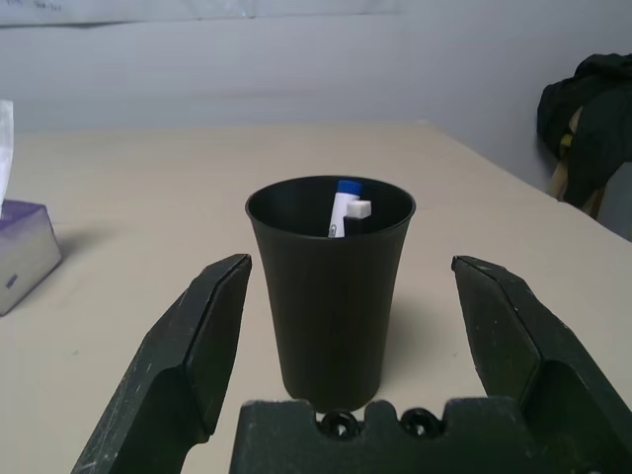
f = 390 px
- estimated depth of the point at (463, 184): 56.8 cm.
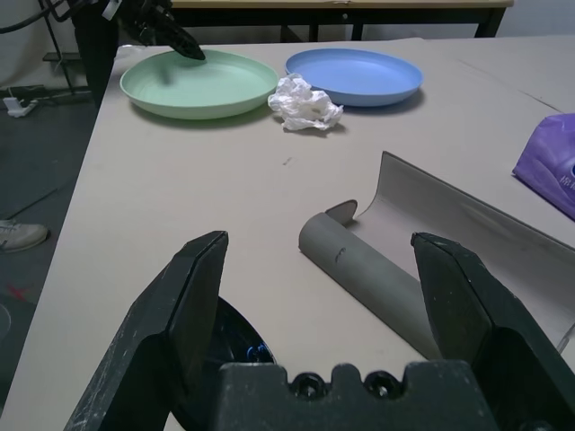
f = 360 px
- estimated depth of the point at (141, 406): 7.1 cm.
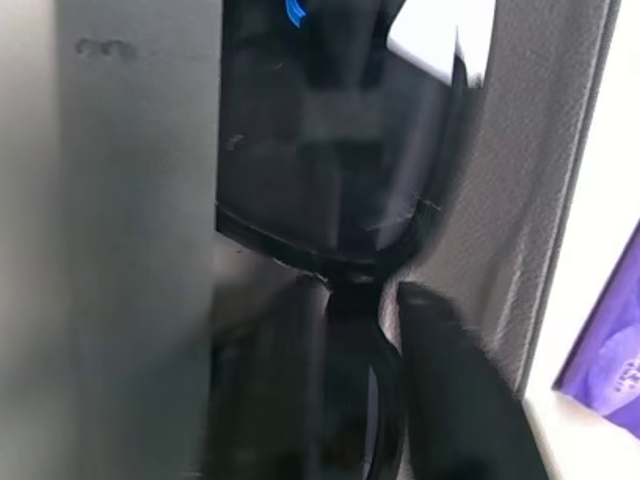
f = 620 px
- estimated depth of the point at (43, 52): 10.6 cm.
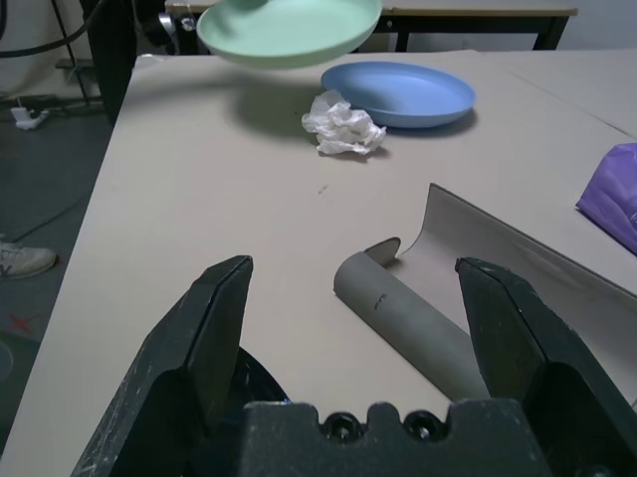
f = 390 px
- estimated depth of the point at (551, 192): 35.6 cm.
